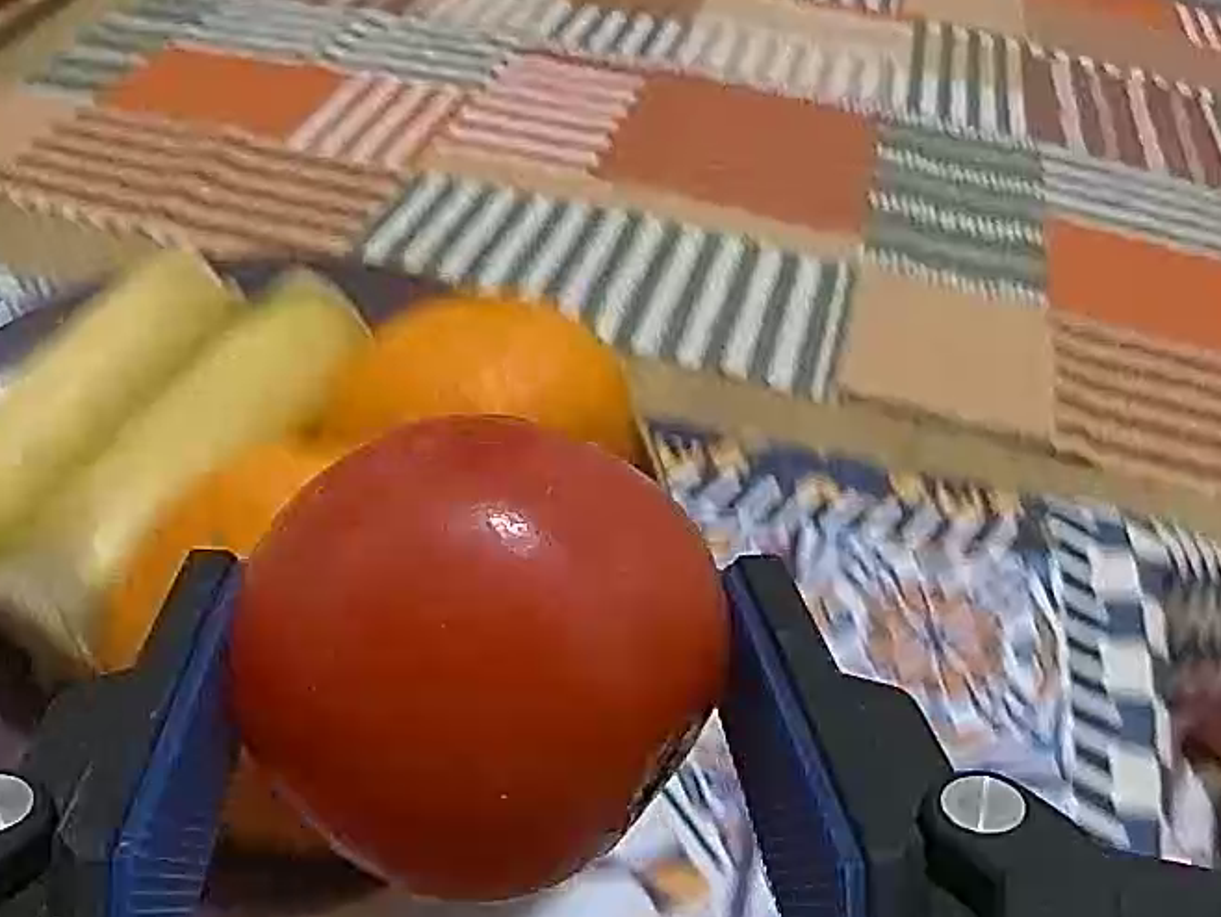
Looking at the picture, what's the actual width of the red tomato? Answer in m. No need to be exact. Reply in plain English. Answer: Somewhere near 0.04 m.
